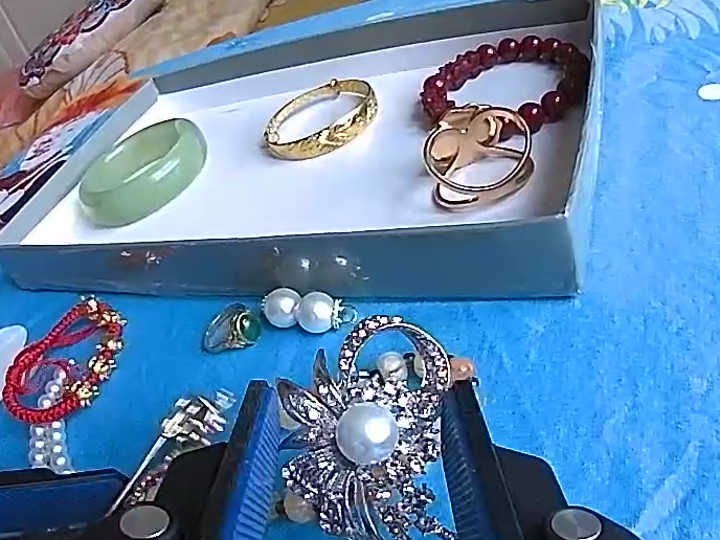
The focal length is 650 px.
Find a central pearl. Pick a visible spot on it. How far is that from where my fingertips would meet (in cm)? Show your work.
Where the fingertips would meet: pixel (365, 423), depth ~ 12.9 cm
Central pearl: pixel (365, 430), depth ~ 11.1 cm
Ahead = object depth - fingertip depth = 11.1 - 12.9 = -1.8 cm
Right of the fingertips ~ 0.0 cm
Down from the fingertips ~ -0.4 cm
Straight-line distance = sqrt(ahead**2 + right**2 + down**2) = sqrt((-1.8)**2 + 0.0**2 + (-0.4)**2) = 1.8 cm
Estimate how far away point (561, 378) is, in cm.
16.8
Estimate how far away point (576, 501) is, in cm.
13.9
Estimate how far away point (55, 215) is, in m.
0.345
